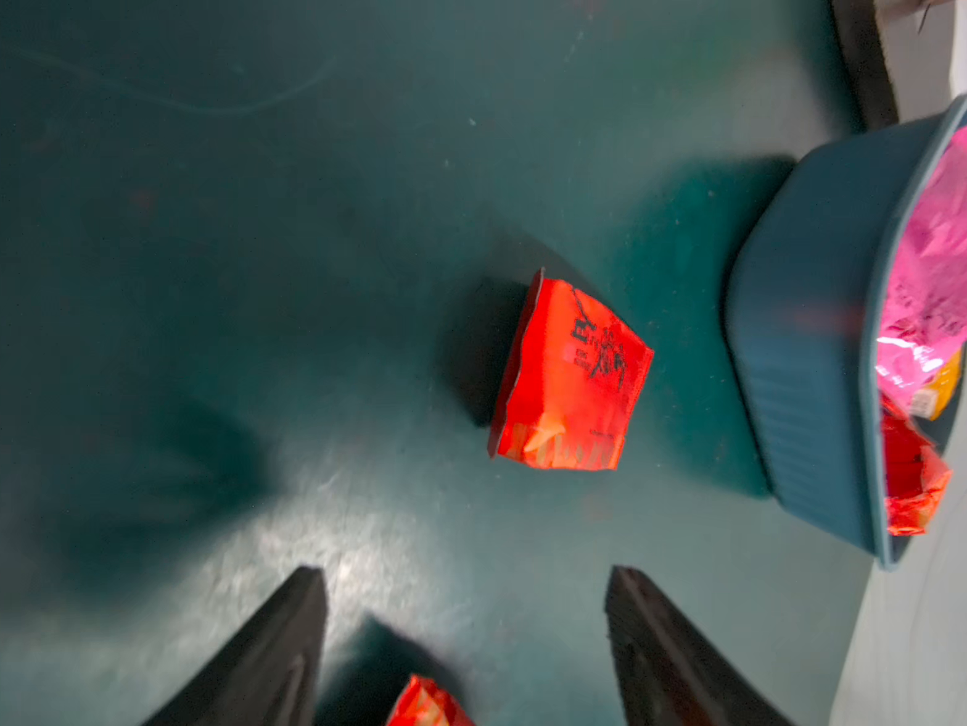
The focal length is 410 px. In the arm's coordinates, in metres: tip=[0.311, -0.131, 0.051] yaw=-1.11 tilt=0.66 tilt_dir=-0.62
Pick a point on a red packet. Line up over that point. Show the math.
Red packet: at (575, 374)
Where the gripper would land: (392, 511)
Gap right in the image ≈ 0.056 m
Gap up in the image ≈ 0.038 m
Image right, in the arm's axes = (cos(yaw), sin(yaw)) = (cos(-1.11), sin(-1.11)) = (0.445, -0.896)
Image up, in the arm's axes = (-sin(yaw), cos(yaw)) = (0.896, 0.445)
Move = gap right · image right + gap up · image up = 0.056 · (0.445, -0.896) + 0.038 · (0.896, 0.445) = (0.059, -0.033) m
New position = tip + move = (0.311, -0.131) + (0.059, -0.033) = (0.370, -0.164) m
Length of the move = √(0.059² + (-0.033)²) = 0.068 m
Lined up before the move (within 0.02 m)? 0.068 ≥ 0.02, so no
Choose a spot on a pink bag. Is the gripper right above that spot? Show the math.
Pink bag: at (958, 248)
Where the gripper would land: (392, 511)
Gap right in the image ≈ 0.232 m
Gap up in the image ≈ 0.079 m
Image right, in the arm's axes = (cos(yaw), sin(yaw)) = (cos(-1.11), sin(-1.11)) = (0.445, -0.896)
Image up, in the arm's axes = (-sin(yaw), cos(yaw)) = (0.896, 0.445)
Move = gap right · image right + gap up · image up = 0.232 · (0.445, -0.896) + 0.079 · (0.896, 0.445) = (0.174, -0.173) m
New position = tip + move = (0.311, -0.131) + (0.174, -0.173) = (0.485, -0.304) m
Length of the move = √(0.174² + (-0.173)²) = 0.245 m
Lined up (within 0.02 m)? 0.245 ≥ 0.02, so no
